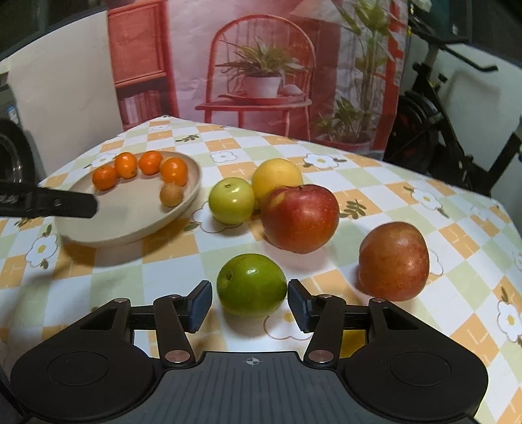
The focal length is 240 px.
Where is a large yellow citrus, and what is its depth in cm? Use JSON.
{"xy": [276, 173], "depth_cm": 23.4}
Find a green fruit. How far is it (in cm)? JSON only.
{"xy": [251, 281], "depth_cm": 12.7}
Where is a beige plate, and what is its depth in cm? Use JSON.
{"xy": [131, 211], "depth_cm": 26.3}
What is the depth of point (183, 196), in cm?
26.1
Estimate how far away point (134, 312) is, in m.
0.08
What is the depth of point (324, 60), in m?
0.76
